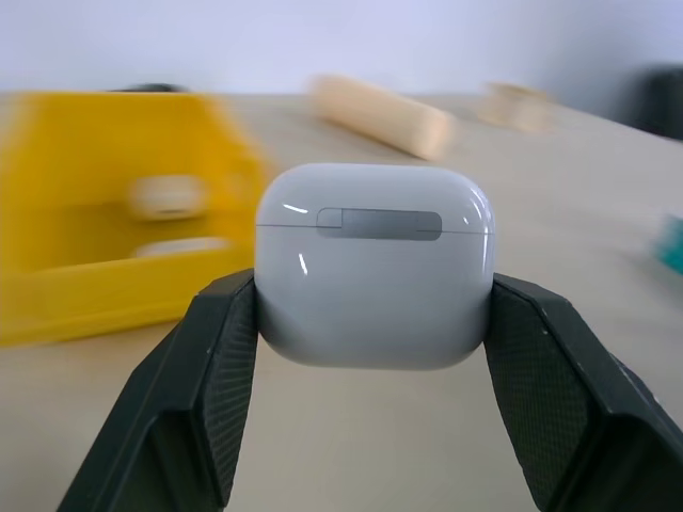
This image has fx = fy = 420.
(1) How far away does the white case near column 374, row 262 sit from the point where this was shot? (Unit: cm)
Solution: around 8.7cm
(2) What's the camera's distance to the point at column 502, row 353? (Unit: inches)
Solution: around 3.4in
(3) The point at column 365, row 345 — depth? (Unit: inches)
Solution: around 3.5in
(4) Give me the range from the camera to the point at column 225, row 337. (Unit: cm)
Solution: around 7.1cm
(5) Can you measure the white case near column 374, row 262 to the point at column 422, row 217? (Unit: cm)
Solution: around 1.4cm
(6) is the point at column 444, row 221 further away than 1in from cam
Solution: yes
